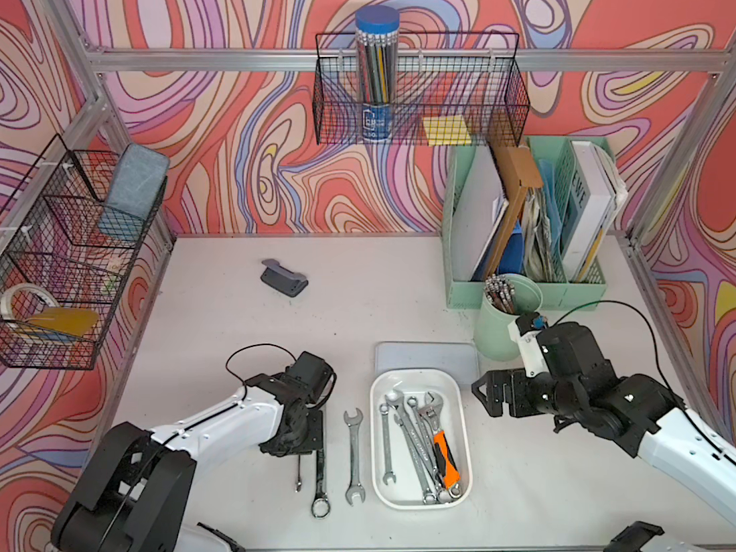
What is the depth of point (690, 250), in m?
1.06
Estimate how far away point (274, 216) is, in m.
1.22
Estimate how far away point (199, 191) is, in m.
1.16
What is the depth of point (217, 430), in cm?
52.9
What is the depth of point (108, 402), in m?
1.00
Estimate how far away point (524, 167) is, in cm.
86.8
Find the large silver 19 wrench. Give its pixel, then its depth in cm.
(396, 400), 93.5 cm
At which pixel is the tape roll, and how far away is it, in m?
(5, 303), 0.669 m
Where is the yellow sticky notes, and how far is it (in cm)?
(452, 128), 92.7 cm
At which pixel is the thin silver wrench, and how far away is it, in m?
(384, 407), 0.930 m
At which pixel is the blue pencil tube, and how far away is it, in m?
(377, 70), 0.770 m
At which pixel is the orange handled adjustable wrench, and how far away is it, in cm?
(451, 486), 82.0 cm
